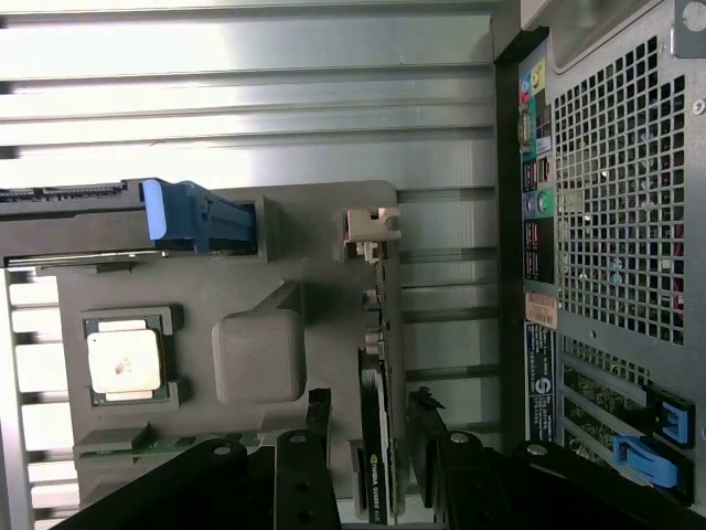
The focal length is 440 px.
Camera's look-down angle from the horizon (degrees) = 87
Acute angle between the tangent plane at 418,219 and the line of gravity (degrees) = 90
